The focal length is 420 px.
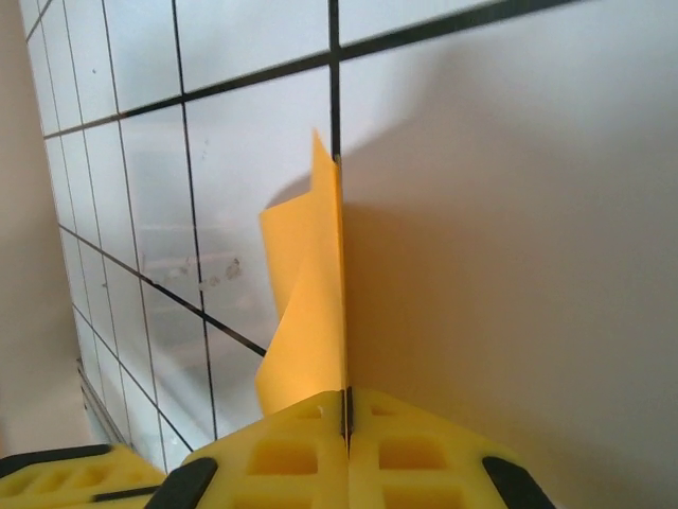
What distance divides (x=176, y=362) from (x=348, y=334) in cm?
16.7

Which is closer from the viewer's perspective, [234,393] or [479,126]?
[479,126]

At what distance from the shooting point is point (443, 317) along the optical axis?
0.096m

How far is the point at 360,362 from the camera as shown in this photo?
0.121 m

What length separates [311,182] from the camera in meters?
0.123

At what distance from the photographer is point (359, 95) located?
0.104 m

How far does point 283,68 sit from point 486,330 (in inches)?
3.71

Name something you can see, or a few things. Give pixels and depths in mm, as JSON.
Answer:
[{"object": "worktop", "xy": [509, 265], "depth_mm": 82}]

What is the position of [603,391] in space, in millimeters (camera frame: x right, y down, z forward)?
(47, 23, 73)

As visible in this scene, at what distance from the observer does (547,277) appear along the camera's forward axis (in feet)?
0.252

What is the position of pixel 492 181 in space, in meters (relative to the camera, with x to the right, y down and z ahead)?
(0.030, -0.015, 0.082)

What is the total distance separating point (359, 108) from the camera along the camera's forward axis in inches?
4.12

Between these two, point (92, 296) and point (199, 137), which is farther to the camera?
point (92, 296)

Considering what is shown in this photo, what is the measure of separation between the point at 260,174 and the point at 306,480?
10.8 centimetres

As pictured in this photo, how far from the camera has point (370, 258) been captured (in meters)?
0.111

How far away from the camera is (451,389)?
0.322 ft

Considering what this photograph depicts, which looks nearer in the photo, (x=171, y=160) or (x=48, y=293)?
(x=171, y=160)

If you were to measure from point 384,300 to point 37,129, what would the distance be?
0.560 m
